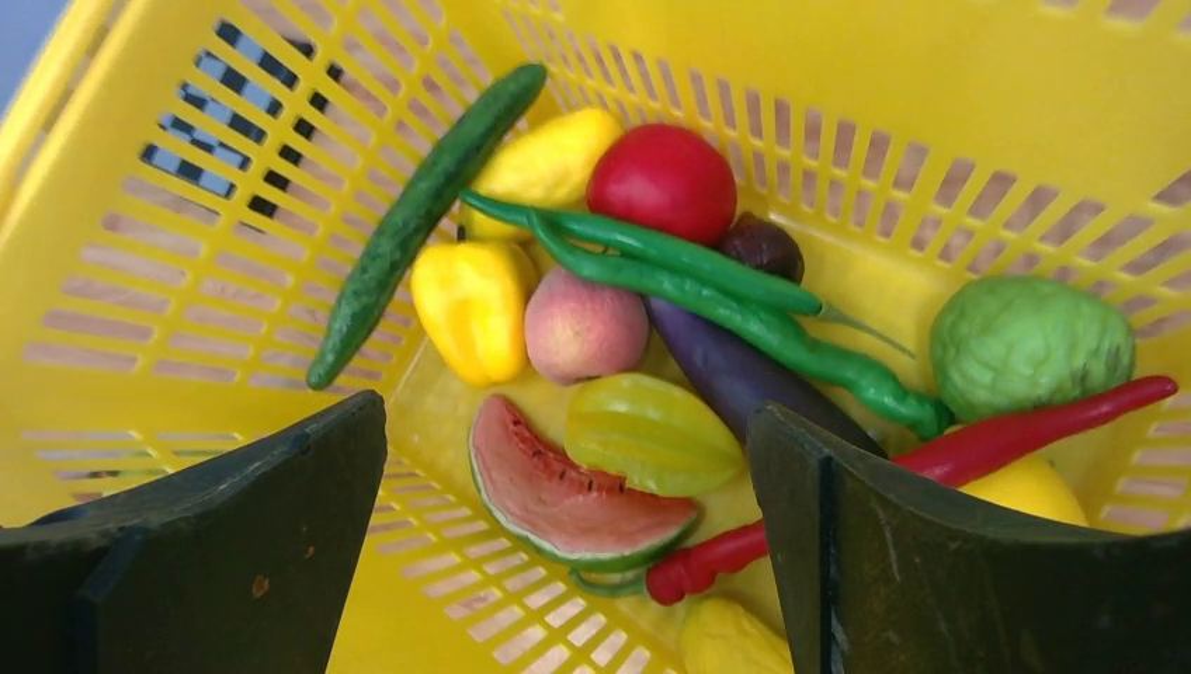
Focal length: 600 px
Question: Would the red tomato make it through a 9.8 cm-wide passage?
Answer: yes

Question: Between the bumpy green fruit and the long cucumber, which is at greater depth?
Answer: the long cucumber

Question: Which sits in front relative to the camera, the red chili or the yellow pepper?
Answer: the red chili

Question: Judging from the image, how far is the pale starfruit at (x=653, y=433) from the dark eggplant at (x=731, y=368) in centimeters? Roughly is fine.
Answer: 5 cm

